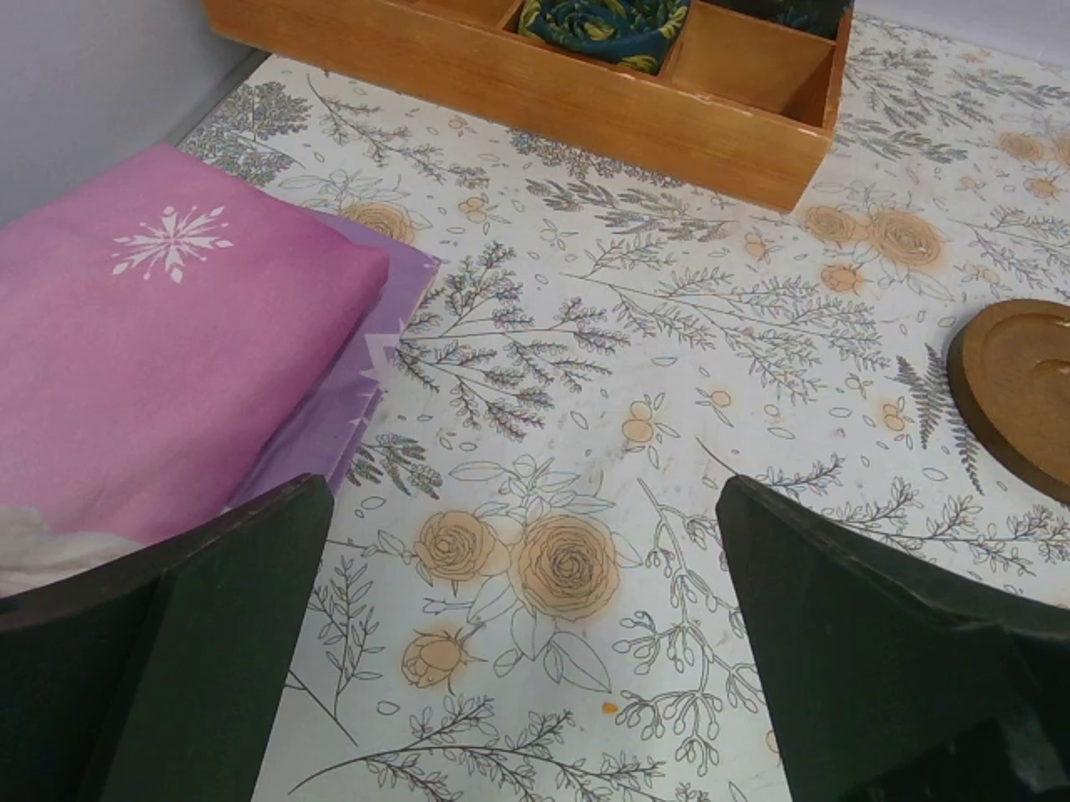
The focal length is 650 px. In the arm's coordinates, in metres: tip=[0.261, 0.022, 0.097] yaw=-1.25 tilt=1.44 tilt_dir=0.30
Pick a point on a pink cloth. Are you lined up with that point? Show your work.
Pink cloth: at (176, 304)
Where the gripper would land if it went straight down: (498, 602)
Offset right in the image ≈ -0.114 m
Offset up in the image ≈ 0.082 m
Image right, in the arm's axes = (cos(yaw), sin(yaw)) = (cos(-1.25), sin(-1.25)) = (0.315, -0.949)
Image up, in the arm's axes = (-sin(yaw), cos(yaw)) = (0.949, 0.315)
Move = offset right × image right + offset up × image up = -0.114 × (0.315, -0.949) + 0.082 × (0.949, 0.315) = (0.042, 0.134) m
Goal = tip + move = (0.261, 0.022) + (0.042, 0.134) = (0.303, 0.156) m
Distance to move = √(0.042² + 0.134²) = 0.140 m
Lined up (within 0.02 m)? 0.140 ≥ 0.02, so no
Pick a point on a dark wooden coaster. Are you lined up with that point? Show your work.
Dark wooden coaster: at (1008, 360)
Where the gripper would land if it went straight down: (498, 602)
Offset right in the image ≈ 0.234 m
Offset up in the image ≈ 0.114 m
Image right, in the arm's axes = (cos(yaw), sin(yaw)) = (cos(-1.25), sin(-1.25)) = (0.315, -0.949)
Image up, in the arm's axes = (-sin(yaw), cos(yaw)) = (0.949, 0.315)
Move = offset right × image right + offset up × image up = 0.234 × (0.315, -0.949) + 0.114 × (0.949, 0.315) = (0.182, -0.186) m
Goal = tip + move = (0.261, 0.022) + (0.182, -0.186) = (0.443, -0.164) m
Distance to move = √(0.182² + (-0.186)²) = 0.260 m
Lined up (within 0.02 m)? 0.260 ≥ 0.02, so no
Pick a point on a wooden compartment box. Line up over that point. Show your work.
Wooden compartment box: at (738, 112)
Where the gripper would land if it went straight down: (498, 602)
Offset right in the image ≈ 0.105 m
Offset up in the image ≈ 0.222 m
Image right, in the arm's axes = (cos(yaw), sin(yaw)) = (cos(-1.25), sin(-1.25)) = (0.315, -0.949)
Image up, in the arm's axes = (-sin(yaw), cos(yaw)) = (0.949, 0.315)
Move = offset right × image right + offset up × image up = 0.105 × (0.315, -0.949) + 0.222 × (0.949, 0.315) = (0.244, -0.030) m
Goal = tip + move = (0.261, 0.022) + (0.244, -0.030) = (0.505, -0.008) m
Distance to move = √(0.244² + (-0.030)²) = 0.246 m
Already lined up (within 0.02 m)? 0.246 ≥ 0.02, so no
